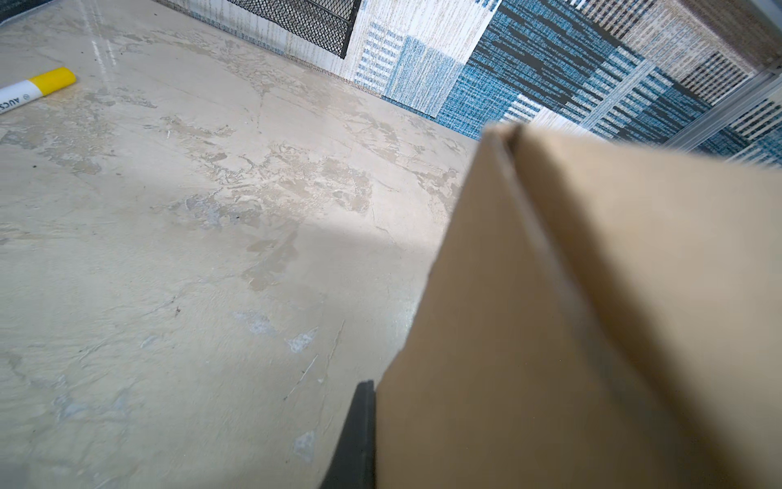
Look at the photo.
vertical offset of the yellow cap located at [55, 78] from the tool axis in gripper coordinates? Shift 3.8 inches up.
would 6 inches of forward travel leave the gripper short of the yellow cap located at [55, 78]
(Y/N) Y
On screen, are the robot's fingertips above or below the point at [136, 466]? In the image, the robot's fingertips are above the point at [136, 466].
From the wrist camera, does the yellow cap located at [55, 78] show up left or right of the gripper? Confirmed: left.
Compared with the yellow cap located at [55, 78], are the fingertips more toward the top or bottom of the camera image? The fingertips are closer to the bottom edge than the yellow cap located at [55, 78].
